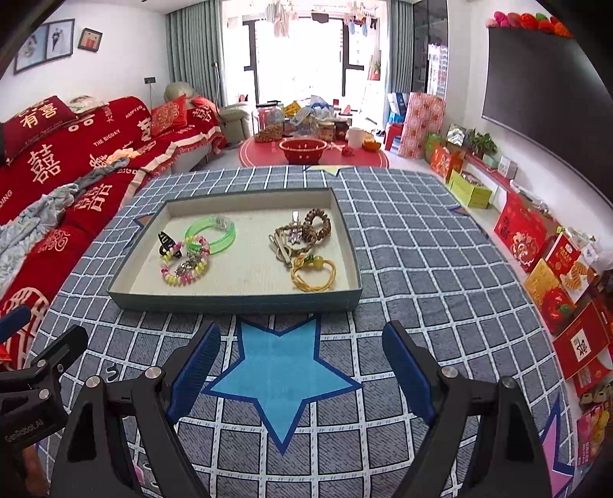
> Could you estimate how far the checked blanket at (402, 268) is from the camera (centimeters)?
27.8cm
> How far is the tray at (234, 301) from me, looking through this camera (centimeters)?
21.4cm
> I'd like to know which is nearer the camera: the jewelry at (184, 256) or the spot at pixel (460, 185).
The jewelry at (184, 256)
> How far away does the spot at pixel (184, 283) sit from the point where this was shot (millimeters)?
262mm
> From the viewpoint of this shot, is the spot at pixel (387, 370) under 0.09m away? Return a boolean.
False
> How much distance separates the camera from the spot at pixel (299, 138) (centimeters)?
88.9cm
